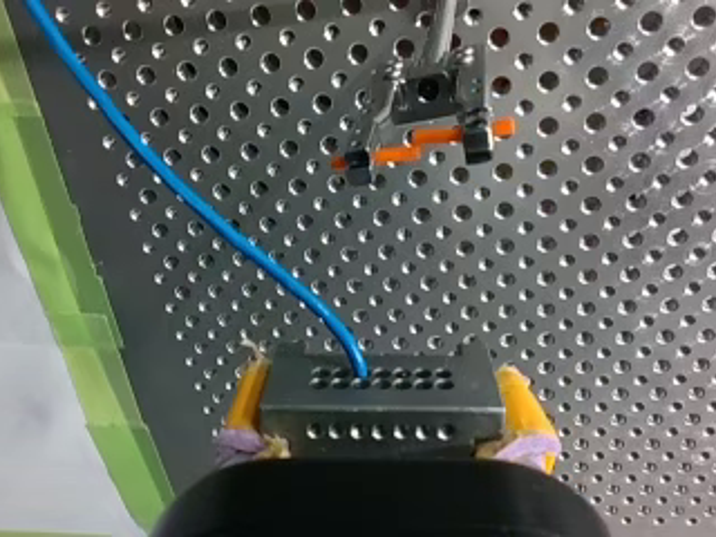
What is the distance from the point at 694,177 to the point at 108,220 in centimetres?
29.1

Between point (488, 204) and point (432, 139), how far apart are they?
18.9cm

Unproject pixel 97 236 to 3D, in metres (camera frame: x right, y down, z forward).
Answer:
(-0.141, -0.017, 0.371)

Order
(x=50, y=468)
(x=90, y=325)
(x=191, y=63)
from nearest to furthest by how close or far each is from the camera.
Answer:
(x=191, y=63) → (x=90, y=325) → (x=50, y=468)

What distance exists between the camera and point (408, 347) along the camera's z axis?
38.0 cm

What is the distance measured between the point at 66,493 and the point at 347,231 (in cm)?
32.6

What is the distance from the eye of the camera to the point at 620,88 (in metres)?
0.288

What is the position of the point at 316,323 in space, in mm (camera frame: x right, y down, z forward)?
(-23, 31, 380)

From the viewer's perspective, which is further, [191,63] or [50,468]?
[50,468]

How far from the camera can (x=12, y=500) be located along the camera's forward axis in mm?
524

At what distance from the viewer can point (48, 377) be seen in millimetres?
439

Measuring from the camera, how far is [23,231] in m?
0.378

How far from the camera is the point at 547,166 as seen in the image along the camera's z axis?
0.315 metres

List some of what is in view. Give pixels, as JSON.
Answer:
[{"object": "limp blue cable", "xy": [198, 209]}]

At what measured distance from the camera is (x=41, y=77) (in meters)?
0.325

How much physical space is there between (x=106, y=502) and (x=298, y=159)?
1.083 feet

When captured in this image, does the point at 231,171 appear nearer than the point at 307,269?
Yes

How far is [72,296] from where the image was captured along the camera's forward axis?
397 mm
